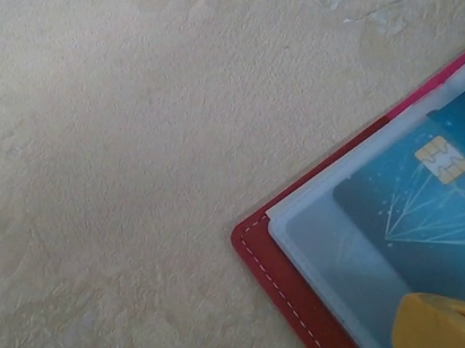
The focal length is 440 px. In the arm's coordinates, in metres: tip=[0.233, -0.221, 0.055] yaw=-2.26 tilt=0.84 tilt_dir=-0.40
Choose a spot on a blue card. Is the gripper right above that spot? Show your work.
Blue card: at (441, 202)
Spot straight below the gripper: (211, 316)
Offset right in the picture ~ 0.062 m
Offset up in the picture ~ 0.027 m
Picture right, in the arm's axes = (cos(yaw), sin(yaw)) = (cos(-2.26), sin(-2.26)) = (-0.636, -0.772)
Picture up, in the arm's axes = (-sin(yaw), cos(yaw)) = (0.772, -0.636)
Move = offset right * picture right + offset up * picture up = 0.062 * (-0.636, -0.772) + 0.027 * (0.772, -0.636) = (-0.019, -0.065) m
New position = tip + move = (0.233, -0.221) + (-0.019, -0.065) = (0.214, -0.286) m
Length of the move = sqrt((-0.019)**2 + (-0.065)**2) = 0.068 m
Lined up (within 0.02 m)? 0.068 >= 0.02, so no
